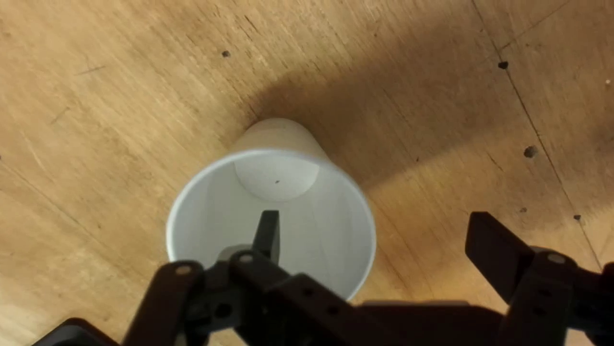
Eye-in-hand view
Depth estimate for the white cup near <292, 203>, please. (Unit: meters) Around 0.249 meters.
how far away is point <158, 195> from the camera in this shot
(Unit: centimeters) Around 25.4 centimeters.
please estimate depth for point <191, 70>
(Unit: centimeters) Around 22.0 centimeters.
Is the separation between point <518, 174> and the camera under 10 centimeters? No.
